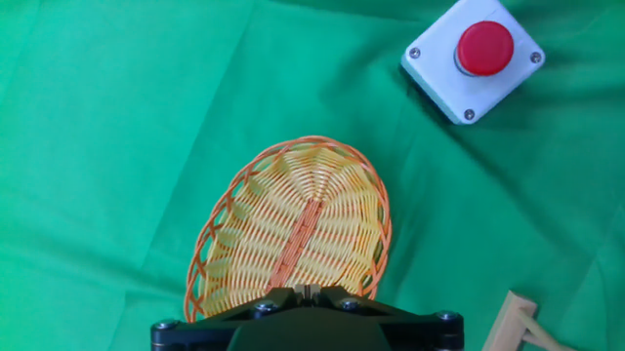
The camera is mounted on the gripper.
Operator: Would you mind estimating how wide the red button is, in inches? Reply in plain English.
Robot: The estimated width of the red button is 1.4in.
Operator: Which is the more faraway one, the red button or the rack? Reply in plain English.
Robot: Of the red button and the rack, the one sitting further away is the rack.
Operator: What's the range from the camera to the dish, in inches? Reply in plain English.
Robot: The z-distance from the camera to the dish is 15.2in.
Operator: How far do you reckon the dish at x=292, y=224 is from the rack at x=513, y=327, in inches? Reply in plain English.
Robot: The distance of the dish from the rack is about 8.1in.
